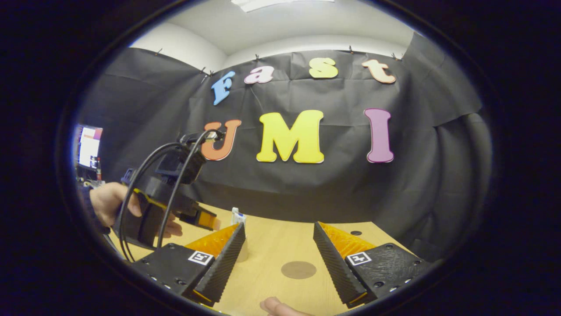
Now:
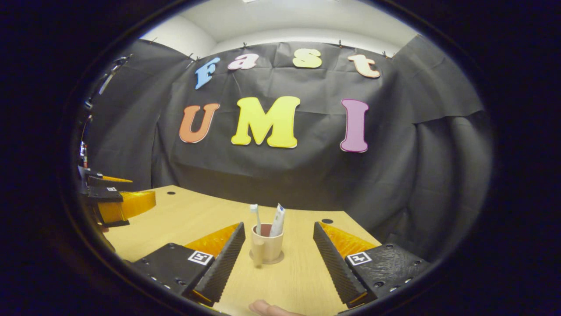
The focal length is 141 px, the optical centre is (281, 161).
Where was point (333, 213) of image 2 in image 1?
[361, 225]
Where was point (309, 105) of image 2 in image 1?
[332, 117]
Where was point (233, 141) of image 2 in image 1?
[258, 158]
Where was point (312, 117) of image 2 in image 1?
[336, 130]
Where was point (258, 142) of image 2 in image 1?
[285, 158]
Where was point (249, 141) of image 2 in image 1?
[275, 157]
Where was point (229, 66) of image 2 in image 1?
[245, 80]
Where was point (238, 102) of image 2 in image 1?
[260, 119]
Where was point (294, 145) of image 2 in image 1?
[321, 160]
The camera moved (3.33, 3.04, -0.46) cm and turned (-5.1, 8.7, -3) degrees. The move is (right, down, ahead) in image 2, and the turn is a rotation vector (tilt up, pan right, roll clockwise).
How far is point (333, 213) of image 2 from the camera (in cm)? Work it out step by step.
In image 1: (361, 225)
Lens distortion: too large to triangulate
Estimated depth ≈ 66.6 cm
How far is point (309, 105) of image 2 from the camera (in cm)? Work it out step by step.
In image 1: (332, 117)
Lens distortion: too large to triangulate
Estimated depth ≈ 69.2 cm
